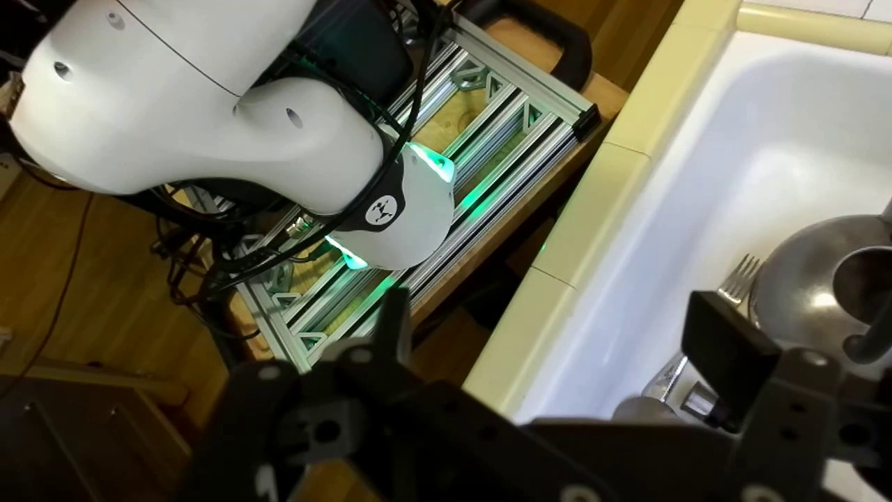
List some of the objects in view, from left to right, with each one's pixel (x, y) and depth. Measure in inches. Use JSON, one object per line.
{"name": "aluminum frame cart", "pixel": [531, 119], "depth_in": 23.7}
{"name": "silver fork", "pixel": [738, 285], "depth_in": 23.6}
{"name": "white sink", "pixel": [782, 137], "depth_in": 24.0}
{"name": "metal kettle", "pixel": [827, 288], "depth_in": 22.6}

